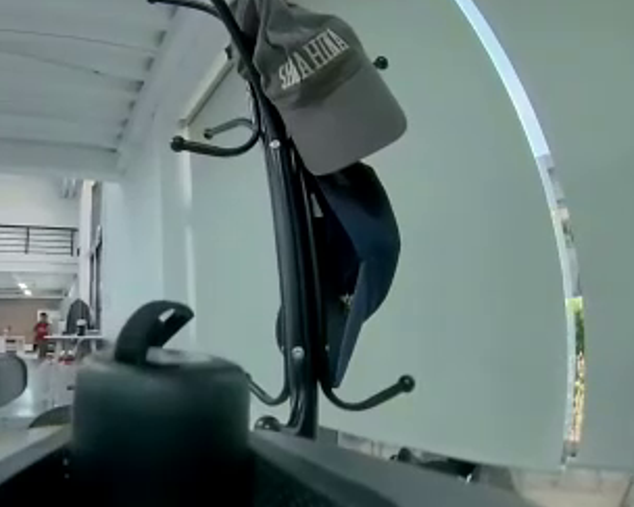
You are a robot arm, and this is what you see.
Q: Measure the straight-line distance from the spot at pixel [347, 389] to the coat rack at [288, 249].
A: 0.82 m
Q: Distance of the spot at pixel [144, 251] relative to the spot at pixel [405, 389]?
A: 2.11 m
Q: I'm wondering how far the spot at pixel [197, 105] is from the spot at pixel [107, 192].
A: 1.78 m
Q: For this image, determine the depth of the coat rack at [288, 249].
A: 0.37 m
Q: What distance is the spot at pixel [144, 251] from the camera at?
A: 2.02 m
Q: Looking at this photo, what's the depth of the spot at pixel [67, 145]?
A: 2.22 m
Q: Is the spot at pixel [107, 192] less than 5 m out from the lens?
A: yep
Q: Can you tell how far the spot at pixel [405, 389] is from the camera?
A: 0.39 m
